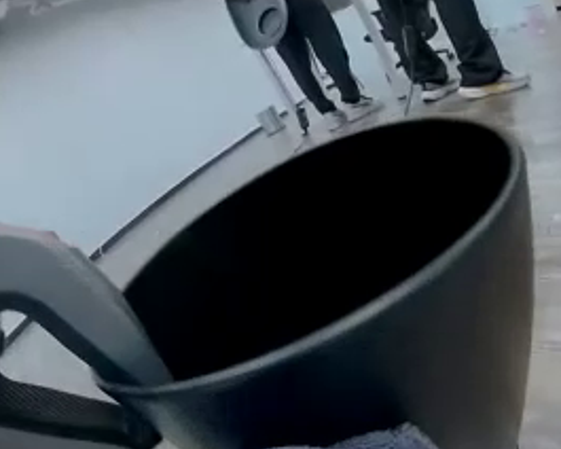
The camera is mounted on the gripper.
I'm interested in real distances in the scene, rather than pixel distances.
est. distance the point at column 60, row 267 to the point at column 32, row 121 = 3.9 meters
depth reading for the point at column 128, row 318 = 0.1 meters
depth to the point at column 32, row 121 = 2.9 meters
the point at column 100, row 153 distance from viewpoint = 3.3 meters
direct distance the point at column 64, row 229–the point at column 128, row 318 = 3.6 meters
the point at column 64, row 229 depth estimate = 3.0 meters
